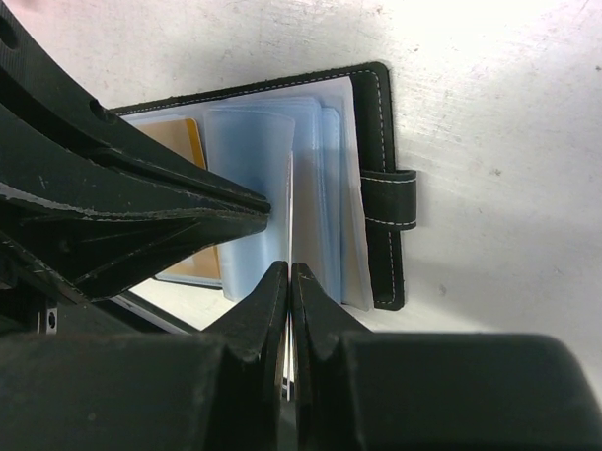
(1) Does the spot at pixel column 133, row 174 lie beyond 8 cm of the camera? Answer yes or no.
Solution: yes
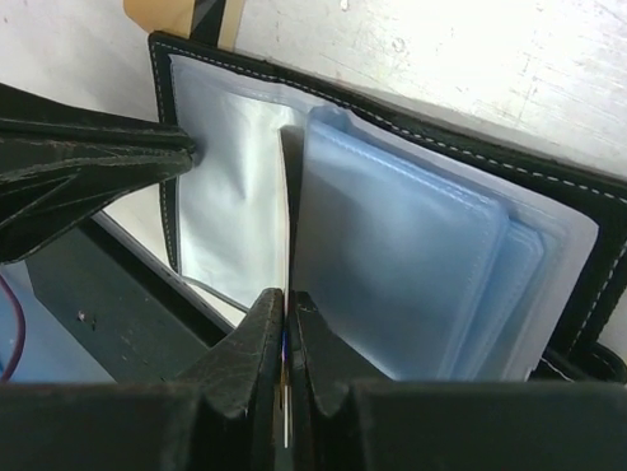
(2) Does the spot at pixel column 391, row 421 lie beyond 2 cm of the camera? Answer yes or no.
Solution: yes
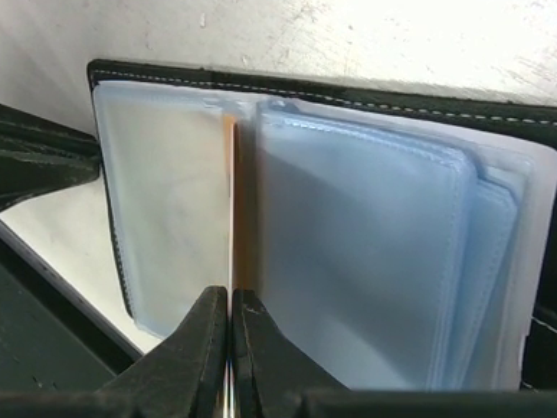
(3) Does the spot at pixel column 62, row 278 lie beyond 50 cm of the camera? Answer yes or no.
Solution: no
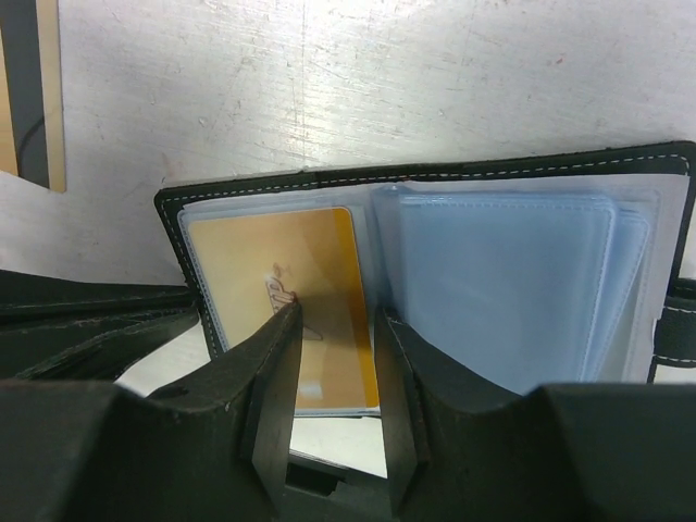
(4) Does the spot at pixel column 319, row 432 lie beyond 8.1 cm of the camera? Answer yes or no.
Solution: yes
